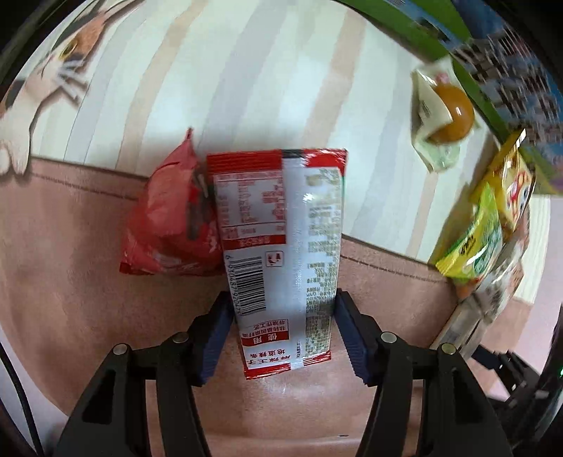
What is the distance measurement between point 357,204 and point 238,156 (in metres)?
0.087

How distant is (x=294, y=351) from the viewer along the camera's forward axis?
0.110m

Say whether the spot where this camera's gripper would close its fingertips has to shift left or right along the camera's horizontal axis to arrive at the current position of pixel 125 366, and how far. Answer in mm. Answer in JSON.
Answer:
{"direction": "left", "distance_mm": 57}

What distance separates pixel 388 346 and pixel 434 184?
5.58 inches

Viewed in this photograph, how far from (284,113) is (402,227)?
0.373ft

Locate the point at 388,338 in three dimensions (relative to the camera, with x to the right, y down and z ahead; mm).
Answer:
(43, 39, 70)

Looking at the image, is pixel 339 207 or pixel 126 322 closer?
pixel 339 207

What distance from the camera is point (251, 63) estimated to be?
0.106m

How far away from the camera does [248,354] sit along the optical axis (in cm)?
10.8

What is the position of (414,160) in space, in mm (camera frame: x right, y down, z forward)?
(103, -59, 135)

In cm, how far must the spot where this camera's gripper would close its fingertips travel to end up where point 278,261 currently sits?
4.4

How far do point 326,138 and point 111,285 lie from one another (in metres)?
0.182

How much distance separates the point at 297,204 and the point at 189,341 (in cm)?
7.1

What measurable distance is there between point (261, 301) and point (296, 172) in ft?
0.196

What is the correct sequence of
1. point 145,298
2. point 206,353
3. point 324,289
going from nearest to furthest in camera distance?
point 206,353 < point 324,289 < point 145,298

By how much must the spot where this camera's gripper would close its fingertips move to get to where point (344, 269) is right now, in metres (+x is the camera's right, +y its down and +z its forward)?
(0.045, -0.013, 0.013)

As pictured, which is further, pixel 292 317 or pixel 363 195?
pixel 363 195

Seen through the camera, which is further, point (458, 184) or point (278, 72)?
point (458, 184)

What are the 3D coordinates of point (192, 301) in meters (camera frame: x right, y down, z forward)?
(-0.058, 0.043, 0.133)

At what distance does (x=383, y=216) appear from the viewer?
0.138 m

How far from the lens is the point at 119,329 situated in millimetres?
128

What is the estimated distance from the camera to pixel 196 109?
0.107 metres

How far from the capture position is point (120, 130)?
0.101 m

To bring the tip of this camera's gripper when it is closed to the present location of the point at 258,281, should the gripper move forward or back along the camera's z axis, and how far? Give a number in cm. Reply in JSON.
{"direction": "back", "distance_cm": 3.5}

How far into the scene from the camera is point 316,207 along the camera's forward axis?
88 mm

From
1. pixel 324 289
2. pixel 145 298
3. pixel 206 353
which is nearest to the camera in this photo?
pixel 206 353

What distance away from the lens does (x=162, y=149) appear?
0.109m
